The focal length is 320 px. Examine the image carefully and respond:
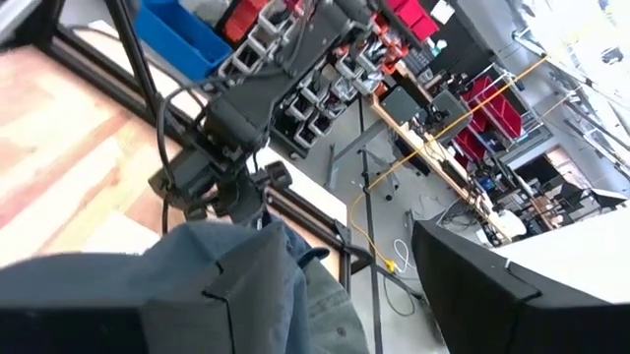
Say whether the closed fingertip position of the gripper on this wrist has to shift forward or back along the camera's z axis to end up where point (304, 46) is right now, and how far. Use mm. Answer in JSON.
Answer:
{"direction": "forward", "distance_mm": 296}

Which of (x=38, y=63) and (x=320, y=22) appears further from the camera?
(x=38, y=63)

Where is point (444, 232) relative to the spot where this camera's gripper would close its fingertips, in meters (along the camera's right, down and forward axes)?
(0.026, -0.003, -0.017)

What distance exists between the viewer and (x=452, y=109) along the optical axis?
285.5 centimetres

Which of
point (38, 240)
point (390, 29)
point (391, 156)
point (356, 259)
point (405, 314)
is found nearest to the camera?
point (38, 240)

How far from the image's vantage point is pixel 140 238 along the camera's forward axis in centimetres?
46.8

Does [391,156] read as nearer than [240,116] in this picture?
No

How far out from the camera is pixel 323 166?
108.79 inches

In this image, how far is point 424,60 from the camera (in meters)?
4.740

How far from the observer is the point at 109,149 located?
0.518m

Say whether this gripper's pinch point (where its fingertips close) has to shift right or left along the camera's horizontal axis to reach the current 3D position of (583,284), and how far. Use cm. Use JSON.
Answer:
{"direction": "right", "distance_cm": 17.3}

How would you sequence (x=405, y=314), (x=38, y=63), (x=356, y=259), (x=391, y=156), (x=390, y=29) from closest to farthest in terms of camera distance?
(x=38, y=63) → (x=356, y=259) → (x=390, y=29) → (x=405, y=314) → (x=391, y=156)

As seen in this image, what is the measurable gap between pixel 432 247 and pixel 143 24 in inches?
96.22

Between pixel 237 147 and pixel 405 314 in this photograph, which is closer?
pixel 237 147

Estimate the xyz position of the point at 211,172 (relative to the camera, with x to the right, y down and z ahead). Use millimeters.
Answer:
(-141, -9, 424)

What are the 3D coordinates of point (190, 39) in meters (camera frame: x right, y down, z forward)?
(-0.928, -1.024, 2.313)

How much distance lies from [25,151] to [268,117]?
1.116 feet

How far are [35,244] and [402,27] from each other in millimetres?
2065

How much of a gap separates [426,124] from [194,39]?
1984 mm

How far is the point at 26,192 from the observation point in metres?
0.401

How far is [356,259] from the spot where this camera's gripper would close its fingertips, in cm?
72.1

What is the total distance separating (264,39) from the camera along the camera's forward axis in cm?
205.6

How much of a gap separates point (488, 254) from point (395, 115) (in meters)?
2.296

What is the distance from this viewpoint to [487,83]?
15.227 ft

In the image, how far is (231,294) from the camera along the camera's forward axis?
2.34 inches

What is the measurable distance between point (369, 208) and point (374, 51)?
1388 millimetres

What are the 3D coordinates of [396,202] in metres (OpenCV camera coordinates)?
(0.849, 0.243, 3.407)
